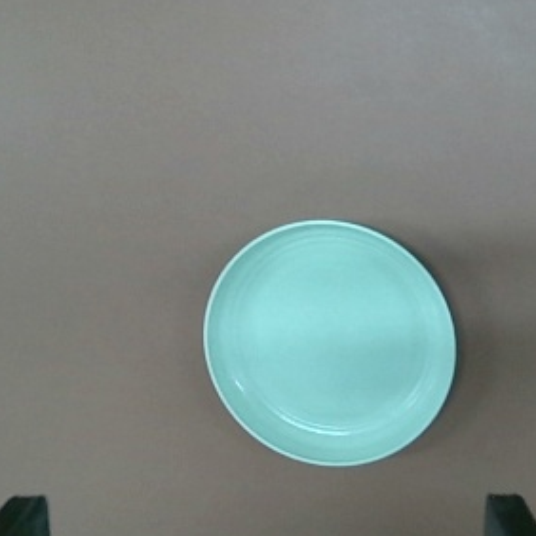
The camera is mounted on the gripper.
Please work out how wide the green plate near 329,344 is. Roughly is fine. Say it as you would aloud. twenty centimetres
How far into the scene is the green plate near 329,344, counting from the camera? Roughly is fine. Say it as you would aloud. fifty-nine centimetres
